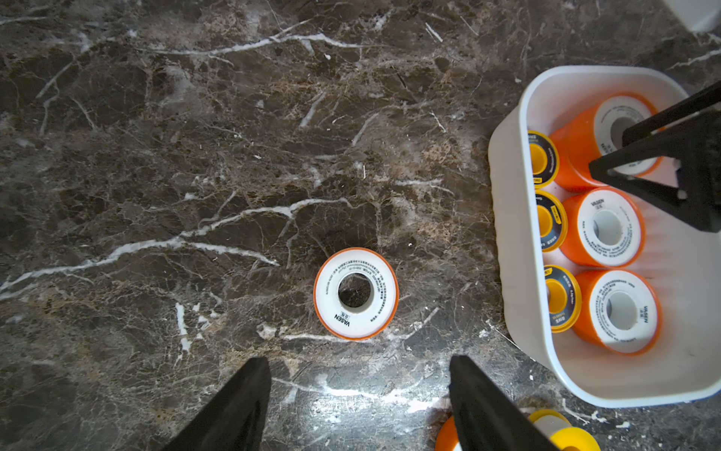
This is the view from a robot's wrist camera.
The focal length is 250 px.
- To centre the sealing tape located at 619,320, which direction would be productive to pan, right or left?
[A] right
[B] left
- A
- If the sealing tape located at 619,320 were knocked straight sideways toward the closer of the photo's left and right edges, which edge would it head for, left or right?
[A] right
[B] left
- A
